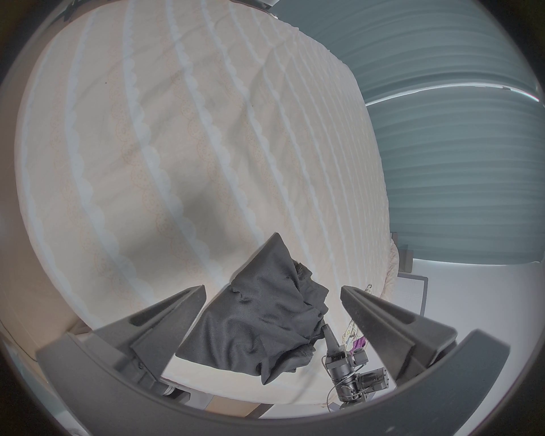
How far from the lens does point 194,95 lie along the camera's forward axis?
140 millimetres

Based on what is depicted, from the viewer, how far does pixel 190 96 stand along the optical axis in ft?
0.45

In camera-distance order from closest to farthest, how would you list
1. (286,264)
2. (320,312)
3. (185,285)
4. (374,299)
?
(374,299), (185,285), (286,264), (320,312)

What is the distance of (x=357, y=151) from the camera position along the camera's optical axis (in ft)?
1.69

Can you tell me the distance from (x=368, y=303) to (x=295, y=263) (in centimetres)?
19.3

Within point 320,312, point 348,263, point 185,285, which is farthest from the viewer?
point 348,263

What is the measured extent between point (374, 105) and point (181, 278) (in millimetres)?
1667

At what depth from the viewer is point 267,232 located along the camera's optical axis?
0.717ft

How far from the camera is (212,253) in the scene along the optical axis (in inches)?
6.45

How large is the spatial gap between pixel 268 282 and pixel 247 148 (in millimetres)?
191

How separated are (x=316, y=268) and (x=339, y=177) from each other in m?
0.26

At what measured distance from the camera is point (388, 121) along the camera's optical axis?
3.055 ft

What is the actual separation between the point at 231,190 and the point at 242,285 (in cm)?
12.1

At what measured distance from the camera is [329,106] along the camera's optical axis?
14.68 inches

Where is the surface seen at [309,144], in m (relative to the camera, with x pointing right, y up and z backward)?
(0.080, 0.157, -0.290)

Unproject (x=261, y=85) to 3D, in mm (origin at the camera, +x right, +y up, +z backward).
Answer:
(-19, 234, -205)

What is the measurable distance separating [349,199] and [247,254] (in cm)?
37.9

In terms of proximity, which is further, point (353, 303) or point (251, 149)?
point (251, 149)

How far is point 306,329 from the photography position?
0.849 feet

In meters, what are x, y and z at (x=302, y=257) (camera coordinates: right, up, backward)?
(0.058, -0.076, -0.275)

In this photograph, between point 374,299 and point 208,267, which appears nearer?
point 374,299

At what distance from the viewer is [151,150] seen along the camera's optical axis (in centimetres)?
11.7

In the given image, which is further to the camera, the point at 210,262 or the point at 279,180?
the point at 279,180
